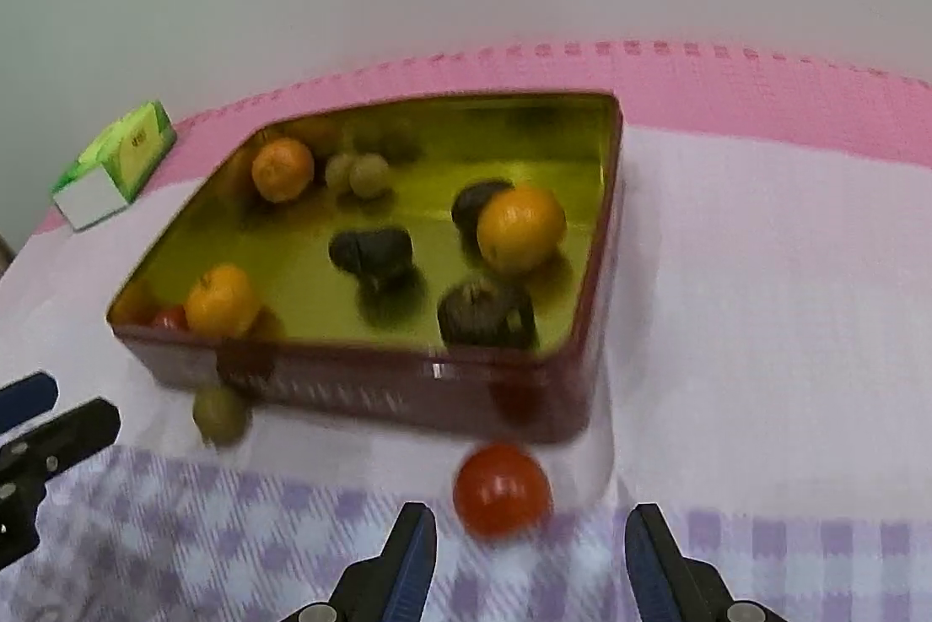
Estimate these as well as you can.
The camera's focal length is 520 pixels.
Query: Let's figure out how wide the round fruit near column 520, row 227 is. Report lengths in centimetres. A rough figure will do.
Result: around 4 cm
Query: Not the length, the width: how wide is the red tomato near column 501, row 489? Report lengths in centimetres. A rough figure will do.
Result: around 3 cm
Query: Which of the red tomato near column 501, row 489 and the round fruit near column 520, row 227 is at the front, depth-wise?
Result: the red tomato
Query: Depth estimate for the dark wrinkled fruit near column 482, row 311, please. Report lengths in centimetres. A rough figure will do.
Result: around 20 cm
